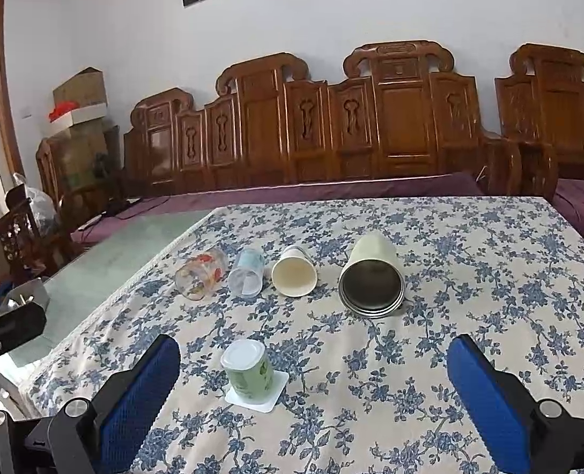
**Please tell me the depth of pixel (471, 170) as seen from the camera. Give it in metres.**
1.309 m

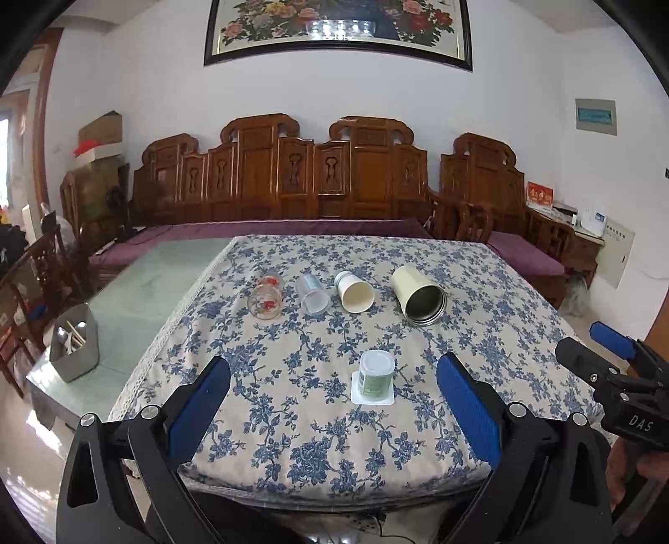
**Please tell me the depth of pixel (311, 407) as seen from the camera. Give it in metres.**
0.331 m

